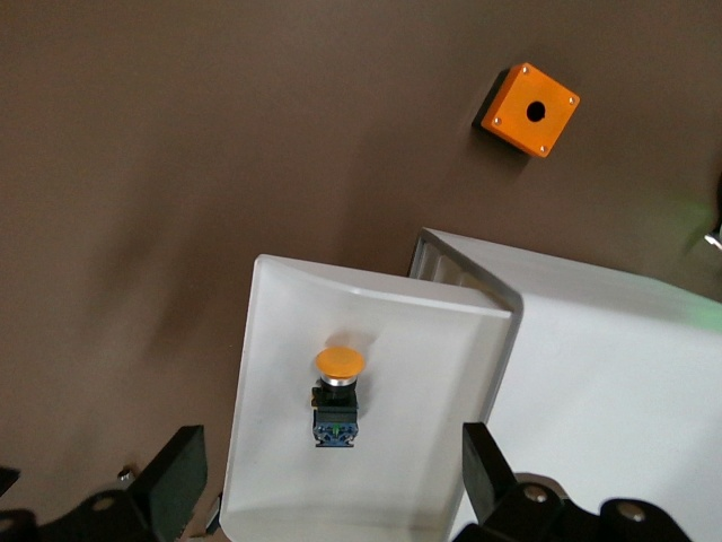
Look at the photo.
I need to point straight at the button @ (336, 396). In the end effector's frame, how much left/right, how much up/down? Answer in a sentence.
Aligning the claw with the button @ (336, 396) in the gripper's frame takes 9 millimeters left and 62 millimeters down.
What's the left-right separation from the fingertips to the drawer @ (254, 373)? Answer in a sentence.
In the left-right direction, the drawer @ (254, 373) is displaced from the claw by 76 millimeters left.
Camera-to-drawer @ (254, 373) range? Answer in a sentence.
The camera sees the drawer @ (254, 373) at a depth of 355 millimeters.
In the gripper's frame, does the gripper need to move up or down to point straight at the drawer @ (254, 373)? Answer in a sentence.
In the gripper's own frame, the vertical direction toward the drawer @ (254, 373) is down.
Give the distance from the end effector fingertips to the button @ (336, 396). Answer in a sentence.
The separation between the fingertips and the button @ (336, 396) measures 192 millimeters.
